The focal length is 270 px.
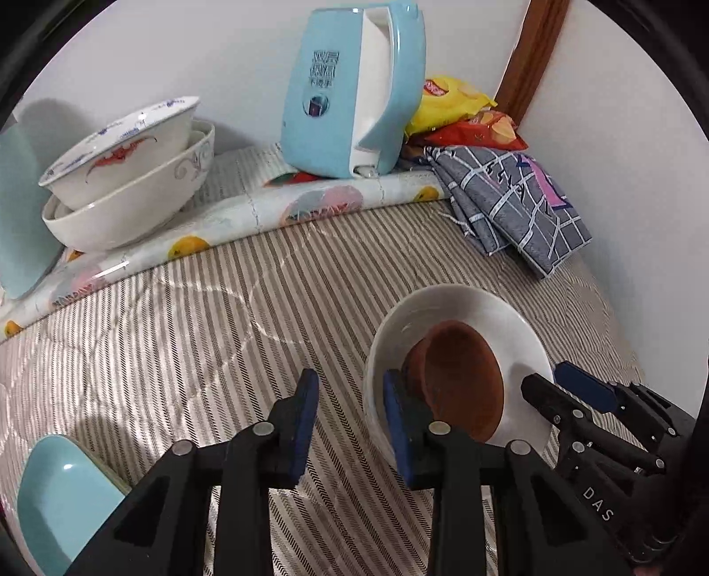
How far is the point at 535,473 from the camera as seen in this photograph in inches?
2.08

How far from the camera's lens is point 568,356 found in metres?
0.220

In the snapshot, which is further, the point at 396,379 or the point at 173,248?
the point at 173,248

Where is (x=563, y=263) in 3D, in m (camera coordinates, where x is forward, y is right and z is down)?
(0.308, 0.315, -0.065)

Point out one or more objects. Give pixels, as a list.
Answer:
- teal dish [61,496]

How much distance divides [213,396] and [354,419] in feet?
0.303

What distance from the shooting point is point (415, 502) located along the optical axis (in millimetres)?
139

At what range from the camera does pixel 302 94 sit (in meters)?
0.206

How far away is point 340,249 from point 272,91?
25.3 cm

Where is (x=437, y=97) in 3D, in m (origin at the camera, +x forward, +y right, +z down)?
(0.291, 0.125, -0.304)

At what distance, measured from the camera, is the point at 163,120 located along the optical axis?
0.126m

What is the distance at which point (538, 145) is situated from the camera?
0.410m

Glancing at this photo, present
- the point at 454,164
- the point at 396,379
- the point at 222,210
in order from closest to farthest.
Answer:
the point at 396,379
the point at 222,210
the point at 454,164

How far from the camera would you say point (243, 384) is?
0.162 m

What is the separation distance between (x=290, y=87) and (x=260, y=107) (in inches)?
3.44

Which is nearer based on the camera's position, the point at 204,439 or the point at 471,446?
the point at 471,446

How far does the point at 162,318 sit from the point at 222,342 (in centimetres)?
5.7

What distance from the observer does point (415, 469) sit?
0.215 ft
